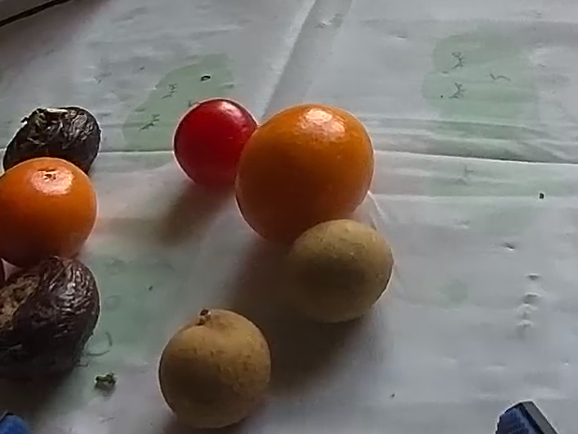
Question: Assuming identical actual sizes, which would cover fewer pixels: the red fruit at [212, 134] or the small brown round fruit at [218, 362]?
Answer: The red fruit.

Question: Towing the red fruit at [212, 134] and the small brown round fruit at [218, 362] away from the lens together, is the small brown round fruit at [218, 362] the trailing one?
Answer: Yes.

